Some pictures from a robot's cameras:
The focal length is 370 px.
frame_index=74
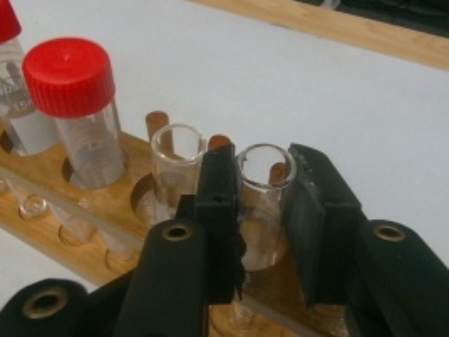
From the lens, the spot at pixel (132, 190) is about 0.117 meters away.
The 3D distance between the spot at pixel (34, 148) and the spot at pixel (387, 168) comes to 0.207 meters.
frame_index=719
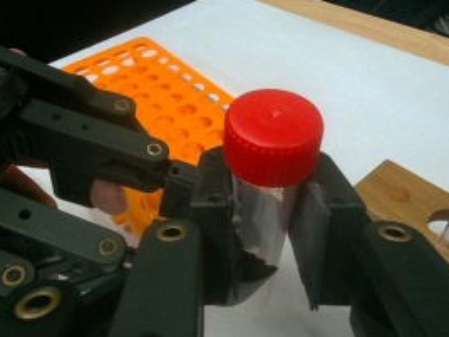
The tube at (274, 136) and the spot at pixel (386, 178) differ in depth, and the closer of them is the tube at (274, 136).
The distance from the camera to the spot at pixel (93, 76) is 0.361 meters.
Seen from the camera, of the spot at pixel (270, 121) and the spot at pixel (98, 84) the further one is the spot at pixel (98, 84).
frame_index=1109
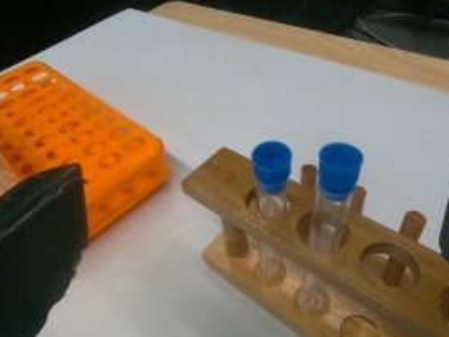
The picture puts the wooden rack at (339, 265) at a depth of 0.149 meters.
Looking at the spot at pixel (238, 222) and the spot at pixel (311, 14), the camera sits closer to the spot at pixel (238, 222).
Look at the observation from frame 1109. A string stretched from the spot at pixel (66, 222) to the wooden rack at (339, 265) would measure 0.112 meters.
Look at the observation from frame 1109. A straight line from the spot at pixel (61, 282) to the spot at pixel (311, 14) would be 1.689 meters long.
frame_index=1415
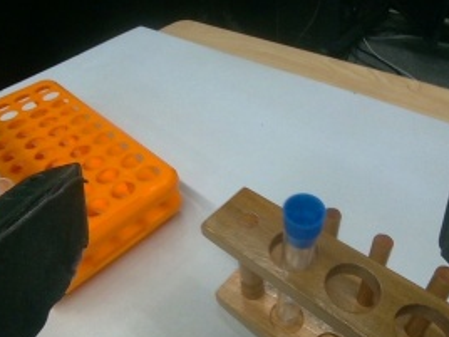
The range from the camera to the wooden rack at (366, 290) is 0.158 meters.
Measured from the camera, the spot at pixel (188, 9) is 1.620 meters away.
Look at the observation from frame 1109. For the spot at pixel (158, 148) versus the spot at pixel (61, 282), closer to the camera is the spot at pixel (61, 282).
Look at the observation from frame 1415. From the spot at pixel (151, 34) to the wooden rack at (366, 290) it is 0.548 meters.
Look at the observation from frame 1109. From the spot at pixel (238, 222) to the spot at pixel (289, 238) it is 0.027 meters.
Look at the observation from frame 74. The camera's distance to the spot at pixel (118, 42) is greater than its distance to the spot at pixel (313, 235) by 0.251 meters.
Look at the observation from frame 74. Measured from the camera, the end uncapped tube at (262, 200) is 0.084 meters away.
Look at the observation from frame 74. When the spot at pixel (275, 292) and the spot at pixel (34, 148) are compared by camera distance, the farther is the spot at pixel (34, 148).
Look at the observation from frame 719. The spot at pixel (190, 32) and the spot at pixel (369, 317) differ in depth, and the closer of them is the spot at pixel (369, 317).
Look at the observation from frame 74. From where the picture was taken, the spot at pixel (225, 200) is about 0.076 meters away.
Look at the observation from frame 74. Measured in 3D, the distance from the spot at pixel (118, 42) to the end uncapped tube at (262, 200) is 0.291 meters.
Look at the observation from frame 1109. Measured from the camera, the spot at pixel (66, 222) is 0.076 meters away.
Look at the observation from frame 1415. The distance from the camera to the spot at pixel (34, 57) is 1.091 meters.
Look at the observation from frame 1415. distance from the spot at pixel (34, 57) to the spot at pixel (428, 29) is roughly 1.545 meters
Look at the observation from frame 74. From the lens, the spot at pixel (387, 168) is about 0.240 meters away.
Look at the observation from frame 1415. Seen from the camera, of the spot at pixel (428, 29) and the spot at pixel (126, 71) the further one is the spot at pixel (428, 29).
